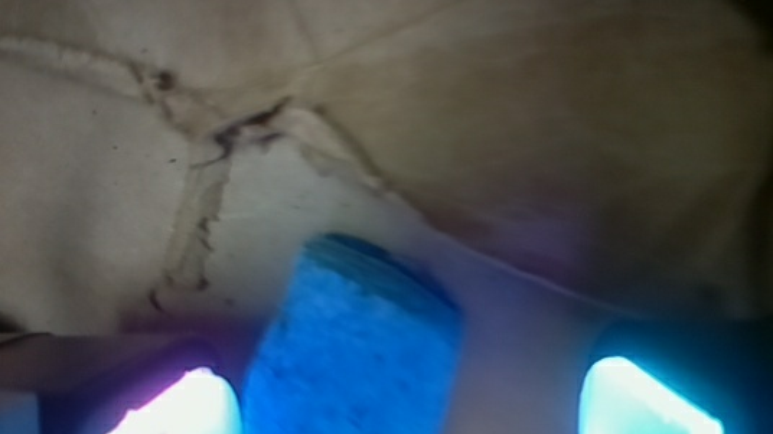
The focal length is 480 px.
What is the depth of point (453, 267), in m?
0.078
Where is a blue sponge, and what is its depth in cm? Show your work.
Location: (346, 394)
Edge pixels: (246, 376), (443, 420)
Span in the image = sqrt((443 - 246)^2 + (420 - 376)^2) = 202 px
True span ≈ 3.3 cm
Distance = focal length * true span / span in the image = 480 * 3.3 / 202 = 7.8 cm
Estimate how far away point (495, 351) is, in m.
0.079
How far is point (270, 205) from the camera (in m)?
0.077
